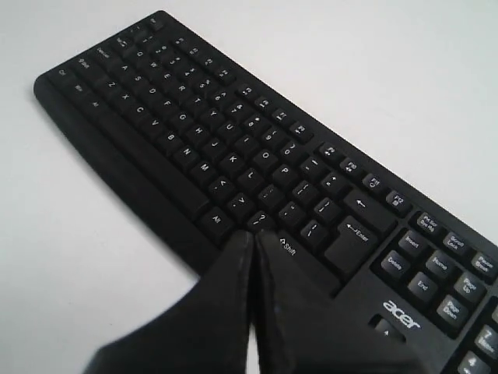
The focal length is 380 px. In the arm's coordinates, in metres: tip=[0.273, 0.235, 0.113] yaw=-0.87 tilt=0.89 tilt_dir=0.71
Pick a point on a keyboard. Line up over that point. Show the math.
Keyboard: at (206, 152)
Going straight down, the gripper lands at: (245, 338)
Gap right in the image ≈ -0.032 m
Gap up in the image ≈ 0.122 m
Image right, in the arm's axes = (cos(yaw), sin(yaw)) = (cos(-0.87), sin(-0.87)) = (0.645, -0.764)
Image up, in the arm's axes = (-sin(yaw), cos(yaw)) = (0.764, 0.645)
Move = gap right × image right + gap up × image up = -0.032 × (0.645, -0.764) + 0.122 × (0.764, 0.645) = (0.073, 0.103) m
Goal = tip + move = (0.273, 0.235) + (0.073, 0.103) = (0.346, 0.338) m
Distance to move = √(0.073² + 0.103²) = 0.126 m
Already lined up (within 0.02 m)? 0.126 ≥ 0.02, so no
